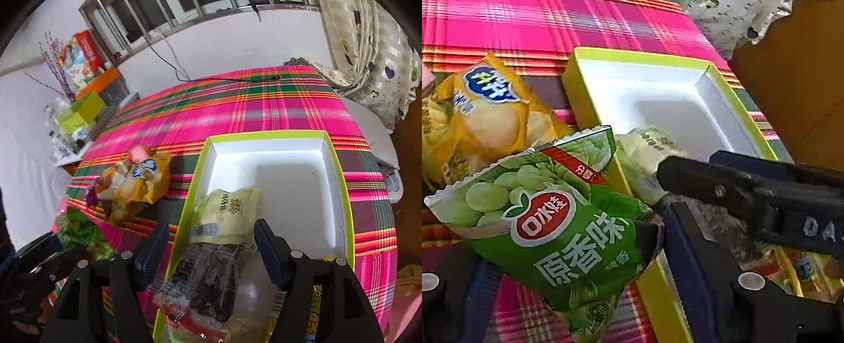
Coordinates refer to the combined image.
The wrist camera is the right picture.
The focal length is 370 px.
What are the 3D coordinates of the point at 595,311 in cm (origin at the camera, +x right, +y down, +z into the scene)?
(-1.0, 4.3, 10.8)

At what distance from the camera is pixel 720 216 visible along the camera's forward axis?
0.22 m

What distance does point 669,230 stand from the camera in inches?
4.53

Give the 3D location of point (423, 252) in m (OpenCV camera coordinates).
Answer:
(-0.108, 0.046, 0.169)

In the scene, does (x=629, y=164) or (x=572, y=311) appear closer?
(x=572, y=311)

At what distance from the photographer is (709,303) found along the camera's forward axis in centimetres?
8.1

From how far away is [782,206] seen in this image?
0.416 feet

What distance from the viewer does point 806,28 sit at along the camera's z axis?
91.6 centimetres

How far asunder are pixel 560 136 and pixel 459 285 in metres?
0.13

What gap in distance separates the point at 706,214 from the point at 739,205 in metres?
0.07

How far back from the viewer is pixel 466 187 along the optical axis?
0.287 ft

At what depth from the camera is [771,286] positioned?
0.272ft

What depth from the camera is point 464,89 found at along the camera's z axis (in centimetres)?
17.6

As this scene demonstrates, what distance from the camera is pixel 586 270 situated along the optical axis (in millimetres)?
99

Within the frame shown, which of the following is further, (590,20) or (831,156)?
(831,156)

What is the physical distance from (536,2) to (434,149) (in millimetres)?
249

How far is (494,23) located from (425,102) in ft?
0.46

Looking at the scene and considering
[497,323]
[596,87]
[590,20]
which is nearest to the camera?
[497,323]

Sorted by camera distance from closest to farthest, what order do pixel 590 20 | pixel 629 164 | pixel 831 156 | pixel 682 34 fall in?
pixel 629 164
pixel 590 20
pixel 682 34
pixel 831 156

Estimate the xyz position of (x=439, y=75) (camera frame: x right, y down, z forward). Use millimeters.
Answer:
(-141, -68, 237)

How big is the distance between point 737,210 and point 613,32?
28.4 cm

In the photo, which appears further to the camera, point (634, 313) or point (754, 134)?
point (754, 134)

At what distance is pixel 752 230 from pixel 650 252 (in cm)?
4.4
